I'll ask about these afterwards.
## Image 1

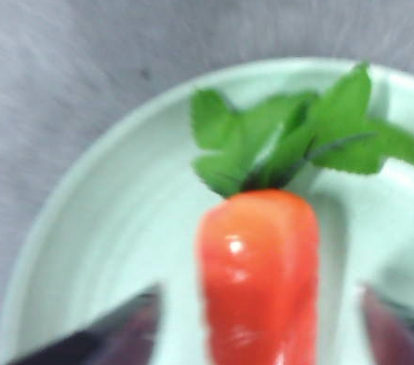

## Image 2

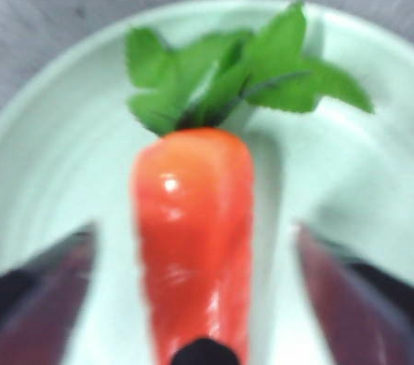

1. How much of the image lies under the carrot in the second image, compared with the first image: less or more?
more
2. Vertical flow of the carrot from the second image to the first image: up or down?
down
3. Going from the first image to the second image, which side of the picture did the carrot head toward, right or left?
left
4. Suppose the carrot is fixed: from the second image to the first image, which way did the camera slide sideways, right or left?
left
